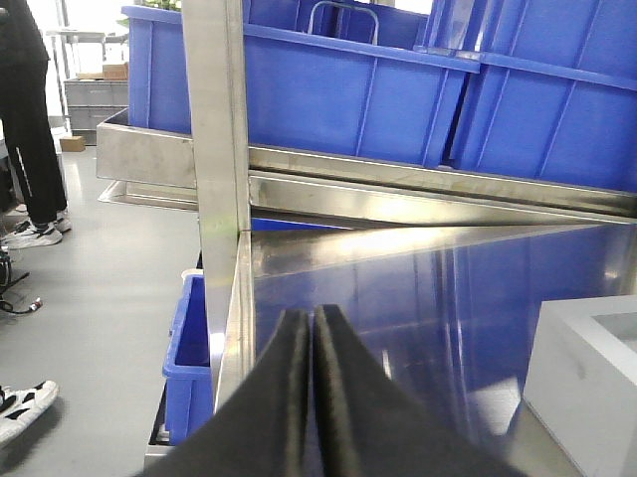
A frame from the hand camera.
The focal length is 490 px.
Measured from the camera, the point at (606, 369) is 26.9 centimeters away.
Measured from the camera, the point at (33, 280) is 210.6 centimeters away.
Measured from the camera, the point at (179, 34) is 62.0 centimeters away.
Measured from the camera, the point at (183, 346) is 90.6 centimeters away.
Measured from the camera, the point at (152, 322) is 178.0 centimeters away.
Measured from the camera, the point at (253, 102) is 67.1 centimeters away.
